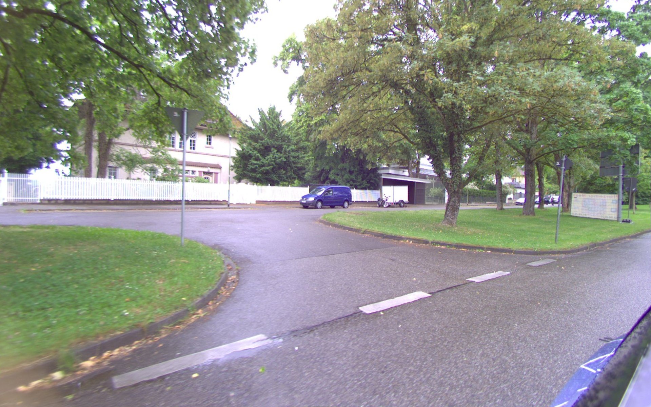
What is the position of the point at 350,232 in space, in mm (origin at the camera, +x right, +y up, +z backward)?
(1014, -1122, -11775)

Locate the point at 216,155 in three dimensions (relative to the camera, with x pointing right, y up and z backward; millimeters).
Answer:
(-10190, 4165, -32758)

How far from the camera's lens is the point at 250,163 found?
1141 inches

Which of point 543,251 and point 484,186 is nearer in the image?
point 543,251

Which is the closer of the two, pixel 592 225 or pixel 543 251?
pixel 543 251

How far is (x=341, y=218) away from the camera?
14.8 m

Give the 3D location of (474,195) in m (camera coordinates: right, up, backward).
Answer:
(25.83, 0.71, -56.74)

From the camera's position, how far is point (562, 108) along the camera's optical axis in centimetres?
992

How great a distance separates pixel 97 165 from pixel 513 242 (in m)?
23.0

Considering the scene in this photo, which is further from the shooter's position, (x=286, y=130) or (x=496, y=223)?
(x=286, y=130)

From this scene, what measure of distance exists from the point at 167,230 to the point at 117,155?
50.4ft

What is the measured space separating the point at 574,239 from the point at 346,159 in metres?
26.1

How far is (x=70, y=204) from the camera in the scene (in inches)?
742

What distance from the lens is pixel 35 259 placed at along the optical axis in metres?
5.58

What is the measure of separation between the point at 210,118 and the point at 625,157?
24.5 meters

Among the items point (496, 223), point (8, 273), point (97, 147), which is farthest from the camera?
point (97, 147)

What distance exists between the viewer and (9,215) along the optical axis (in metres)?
12.1

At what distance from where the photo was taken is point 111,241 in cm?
757

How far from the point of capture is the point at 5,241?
21.7 ft

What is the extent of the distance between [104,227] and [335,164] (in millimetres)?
28463

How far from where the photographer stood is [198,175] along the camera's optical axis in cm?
3137

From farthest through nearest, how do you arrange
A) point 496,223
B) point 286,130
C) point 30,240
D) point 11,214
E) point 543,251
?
point 286,130, point 496,223, point 11,214, point 543,251, point 30,240

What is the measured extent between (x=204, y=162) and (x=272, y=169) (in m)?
7.64
